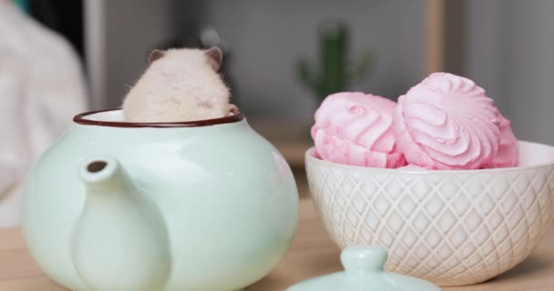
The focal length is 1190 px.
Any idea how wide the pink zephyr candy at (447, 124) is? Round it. about 0.06 m
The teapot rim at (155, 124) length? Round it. about 0.09 m
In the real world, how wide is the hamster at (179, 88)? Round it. about 0.05 m
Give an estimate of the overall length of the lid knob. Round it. about 0.02 m
